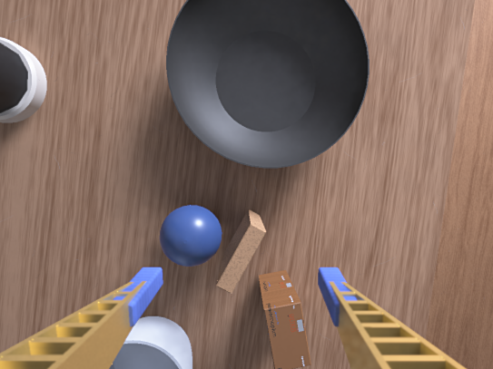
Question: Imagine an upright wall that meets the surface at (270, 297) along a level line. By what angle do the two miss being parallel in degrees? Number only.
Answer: 0

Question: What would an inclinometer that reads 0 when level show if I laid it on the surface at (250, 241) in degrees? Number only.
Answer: 0

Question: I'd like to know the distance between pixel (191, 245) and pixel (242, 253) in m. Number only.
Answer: 0.071

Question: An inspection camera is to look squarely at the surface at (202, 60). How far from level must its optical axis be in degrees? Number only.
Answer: 56

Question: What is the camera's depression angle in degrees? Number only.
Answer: 88

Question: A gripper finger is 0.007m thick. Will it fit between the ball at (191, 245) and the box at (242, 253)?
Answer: Yes.

